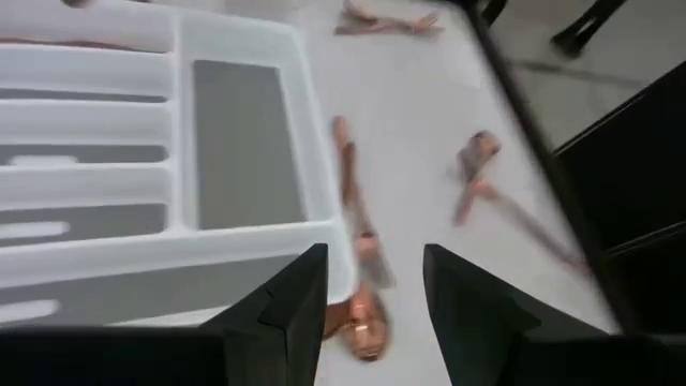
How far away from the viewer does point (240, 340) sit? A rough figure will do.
39mm

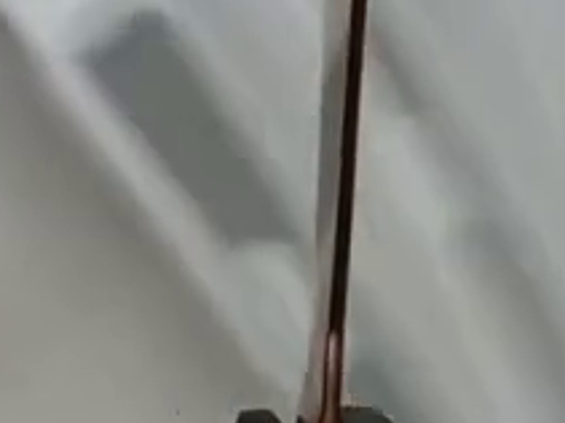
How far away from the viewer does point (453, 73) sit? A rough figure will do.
288mm

